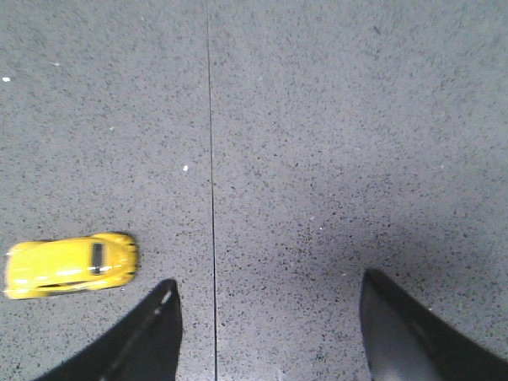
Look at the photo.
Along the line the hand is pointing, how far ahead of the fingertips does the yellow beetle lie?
196 millimetres
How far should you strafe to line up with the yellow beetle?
Left 142 millimetres
